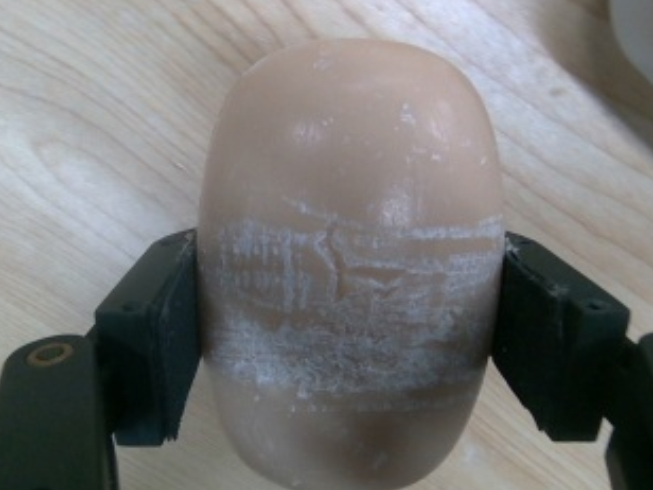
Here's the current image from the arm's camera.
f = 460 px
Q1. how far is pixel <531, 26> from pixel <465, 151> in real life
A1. 5.9cm

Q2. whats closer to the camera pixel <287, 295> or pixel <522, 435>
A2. pixel <287, 295>

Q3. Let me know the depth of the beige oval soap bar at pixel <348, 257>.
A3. 6.5cm

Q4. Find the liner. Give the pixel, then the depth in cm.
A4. There isn't a liner in this view.

